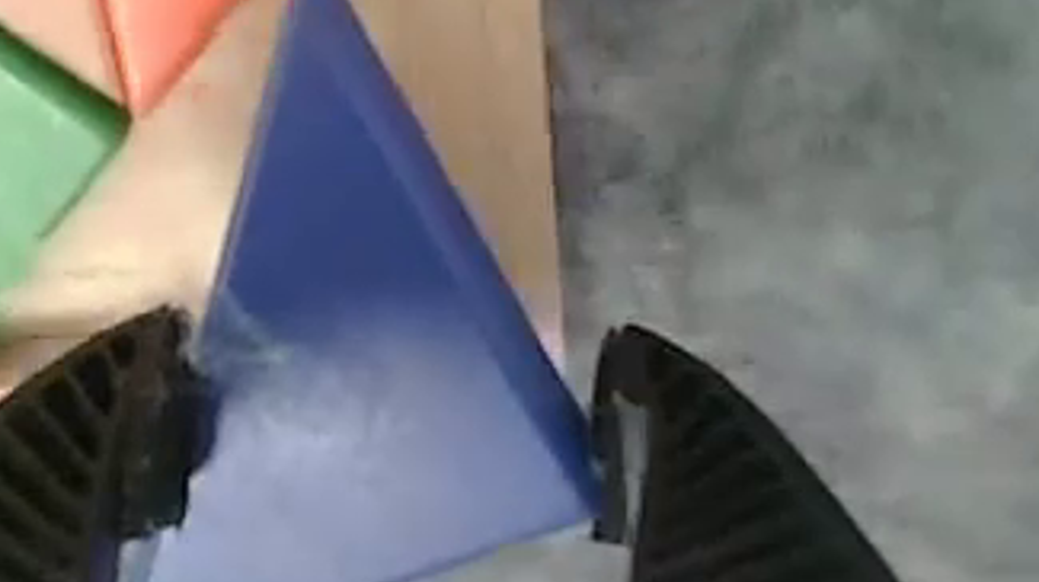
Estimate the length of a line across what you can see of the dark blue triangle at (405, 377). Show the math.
Physical size: about 3.3 cm
Opposite edges: (202, 319), (586, 429)
Size in the image = sqrt((586 - 202)^2 + (429 - 319)^2) = 399 px
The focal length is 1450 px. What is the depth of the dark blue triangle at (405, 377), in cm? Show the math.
Distance from the camera = focal length * physical size / size in the image = 1450 * 3.3 / 399 = 12.0 cm
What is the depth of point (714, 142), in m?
0.14
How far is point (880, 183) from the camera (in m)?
0.14
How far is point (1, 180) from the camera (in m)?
0.14
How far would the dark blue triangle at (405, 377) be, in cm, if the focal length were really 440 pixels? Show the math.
Distance from the camera = focal length * physical size / size in the image = 440 * 3.3 / 399 = 3.6 cm
